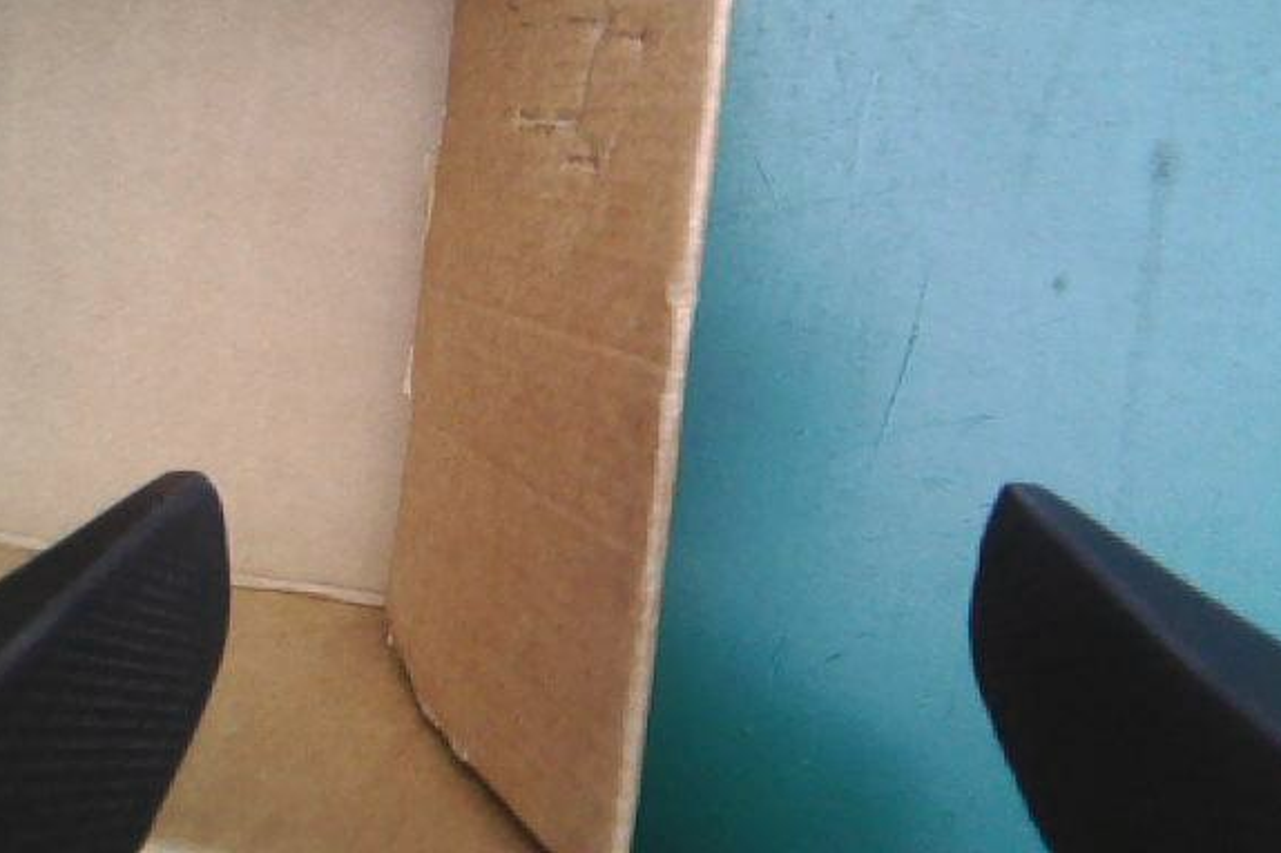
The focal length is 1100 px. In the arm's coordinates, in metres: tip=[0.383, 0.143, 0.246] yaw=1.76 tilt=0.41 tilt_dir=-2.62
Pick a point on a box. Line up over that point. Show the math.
Box: at (297, 99)
Going straight down, the gripper lands at: (645, 476)
Error right in the image ≈ -0.101 m
Error up in the image ≈ 0.078 m
Image right, in the arm's axes = (cos(yaw), sin(yaw)) = (cos(1.76), sin(1.76)) = (-0.188, 0.982)
Image up, in the arm's axes = (-sin(yaw), cos(yaw)) = (-0.982, -0.188)
Move = error right · image right + error up · image up = -0.101 · (-0.188, 0.982) + 0.078 · (-0.982, -0.188) = (-0.058, -0.114) m
Target = tip + move = (0.383, 0.143) + (-0.058, -0.114) = (0.325, 0.029) m
Distance to move = √((-0.058)² + (-0.114)²) = 0.128 m
Lined up before the move (within 0.02 m)? 0.128 ≥ 0.02, so no
